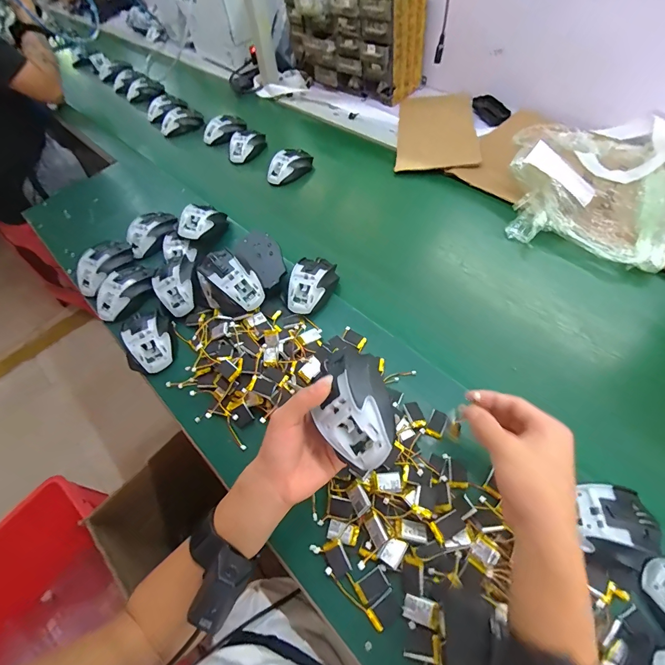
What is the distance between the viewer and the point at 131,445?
64.48 inches

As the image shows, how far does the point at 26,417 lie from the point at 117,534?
1.130 m

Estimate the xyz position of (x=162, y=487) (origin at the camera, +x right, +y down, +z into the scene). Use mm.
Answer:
(-369, 337, 760)

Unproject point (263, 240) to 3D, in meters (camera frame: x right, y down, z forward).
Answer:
(-0.116, -0.155, 0.590)

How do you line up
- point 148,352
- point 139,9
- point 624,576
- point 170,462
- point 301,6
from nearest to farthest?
1. point 624,576
2. point 148,352
3. point 170,462
4. point 301,6
5. point 139,9

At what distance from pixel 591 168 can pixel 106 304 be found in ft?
3.088

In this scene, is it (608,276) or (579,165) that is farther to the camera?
(579,165)

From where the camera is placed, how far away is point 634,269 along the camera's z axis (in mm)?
563

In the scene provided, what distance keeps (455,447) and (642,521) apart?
0.583 feet

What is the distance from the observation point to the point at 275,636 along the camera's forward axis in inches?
16.63

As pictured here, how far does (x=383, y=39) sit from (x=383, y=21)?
0.047m

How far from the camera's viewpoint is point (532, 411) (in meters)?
0.319

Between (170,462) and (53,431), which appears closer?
(170,462)

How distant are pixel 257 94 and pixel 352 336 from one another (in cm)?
91.5

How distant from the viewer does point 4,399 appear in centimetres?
147.6

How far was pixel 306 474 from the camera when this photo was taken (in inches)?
12.81

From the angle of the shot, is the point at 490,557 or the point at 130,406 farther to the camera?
the point at 130,406

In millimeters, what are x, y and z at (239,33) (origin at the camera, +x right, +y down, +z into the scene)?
(-284, -909, 1065)

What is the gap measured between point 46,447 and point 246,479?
1.694 meters

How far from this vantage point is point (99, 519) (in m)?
0.709

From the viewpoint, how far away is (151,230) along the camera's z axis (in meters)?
0.686

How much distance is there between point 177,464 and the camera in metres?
0.764

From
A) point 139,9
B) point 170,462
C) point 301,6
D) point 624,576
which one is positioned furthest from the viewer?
point 139,9
